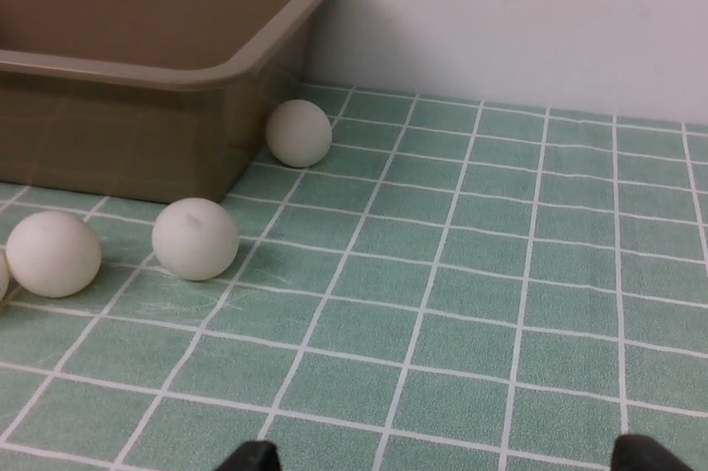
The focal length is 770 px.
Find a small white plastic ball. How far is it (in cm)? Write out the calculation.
Position in the image: (195, 231)
Edges: (164, 208), (225, 269)
Span in pixels = sqrt((225 - 164)^2 + (269 - 208)^2) = 86 px
Real span ≈ 3.9 cm
Distance from the camera = focal length * real span / span in pixels = 770 * 3.9 / 86 = 34.9 cm
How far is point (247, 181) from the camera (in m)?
0.449
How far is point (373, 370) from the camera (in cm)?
33.0
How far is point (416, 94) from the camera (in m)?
0.561
